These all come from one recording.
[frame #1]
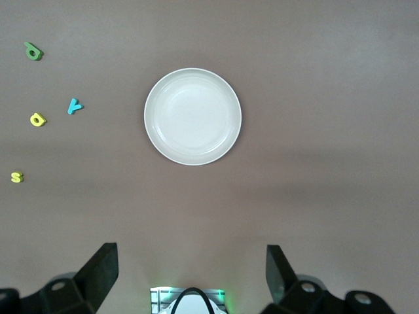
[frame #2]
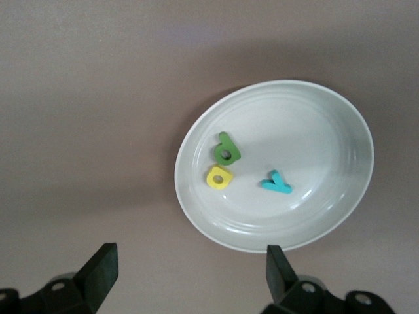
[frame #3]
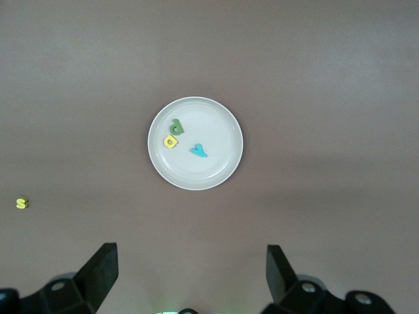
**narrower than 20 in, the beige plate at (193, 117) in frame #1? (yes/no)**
Yes.

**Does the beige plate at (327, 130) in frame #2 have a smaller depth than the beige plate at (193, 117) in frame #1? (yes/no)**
Yes.

